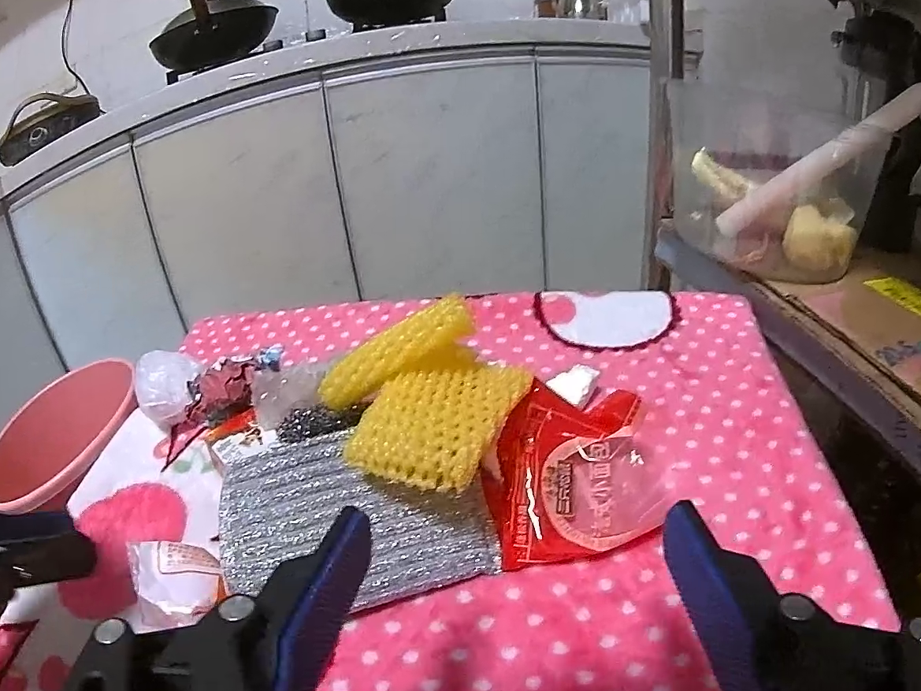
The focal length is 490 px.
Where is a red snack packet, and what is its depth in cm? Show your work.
Pixel: (578, 489)
Endpoints: (552, 392), (590, 555)
Size in the image = sqrt((590 - 552)^2 + (555 - 392)^2) = 167 px
Physical size: about 8.1 cm
Distance = focal length * physical size / size in the image = 490 * 8.1 / 167 = 23.8 cm
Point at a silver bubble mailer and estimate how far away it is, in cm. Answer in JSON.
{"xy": [280, 496], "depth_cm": 19.6}
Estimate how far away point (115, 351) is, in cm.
80.9
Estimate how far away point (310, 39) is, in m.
0.71
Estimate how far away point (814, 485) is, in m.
0.23
